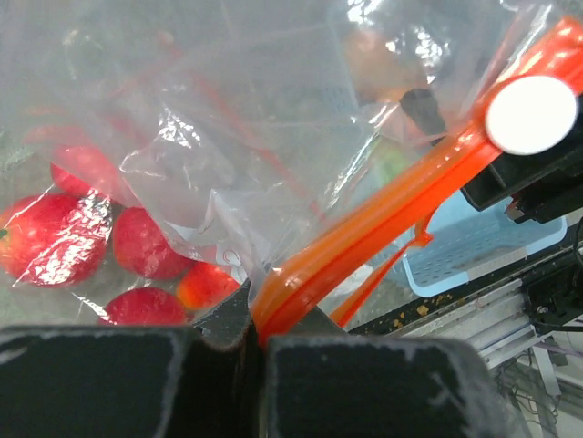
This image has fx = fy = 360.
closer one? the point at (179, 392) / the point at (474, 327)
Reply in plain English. The point at (179, 392) is in front.
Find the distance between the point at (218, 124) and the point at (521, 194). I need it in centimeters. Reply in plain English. Around 17.3 centimetres, point to point.
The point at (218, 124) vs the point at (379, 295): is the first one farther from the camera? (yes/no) no
